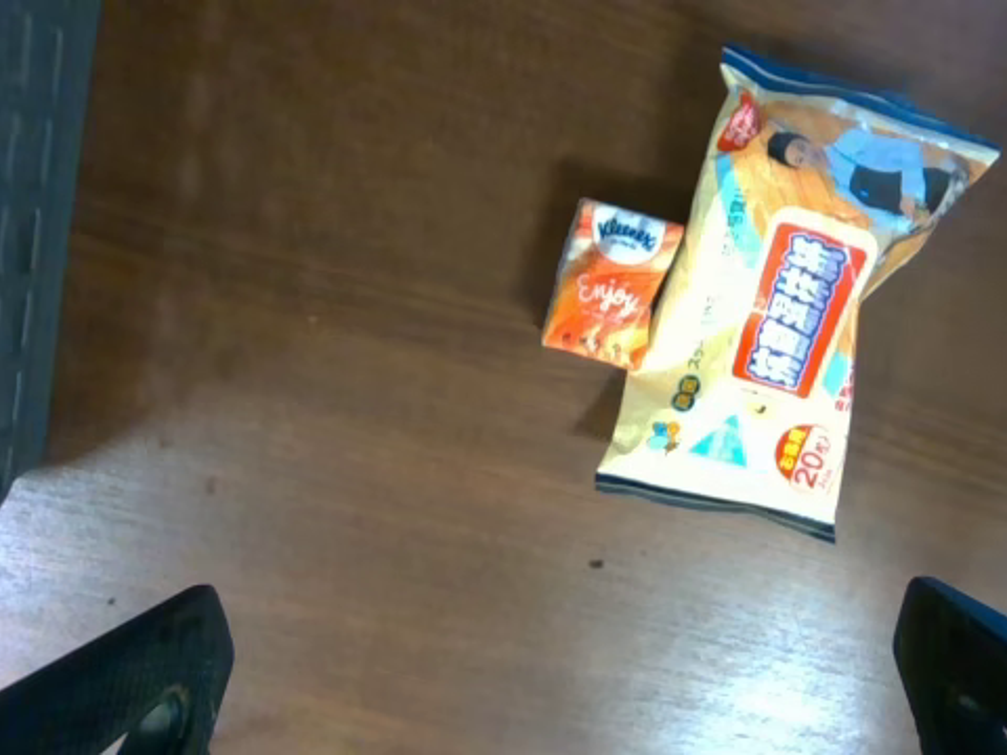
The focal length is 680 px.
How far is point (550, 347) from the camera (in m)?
0.36
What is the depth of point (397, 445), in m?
0.37
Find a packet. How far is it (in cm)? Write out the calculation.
Position in the image: (840, 170)
Endpoints: (738, 509), (864, 93)
Apparent size = √((864 - 738)² + (509 - 93)²) = 435 px
Actual size ≈ 20.9 cm
Depth = focal length × actual size / apparent size = 680 × 20.9 / 435 = 32.7 cm
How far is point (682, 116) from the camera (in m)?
0.34
